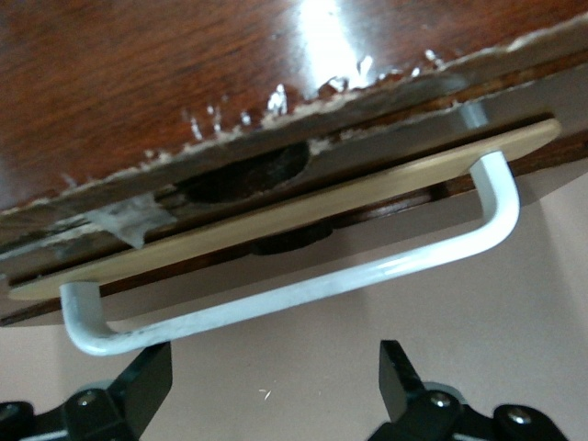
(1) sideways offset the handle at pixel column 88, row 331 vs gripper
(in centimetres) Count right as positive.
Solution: -6.3
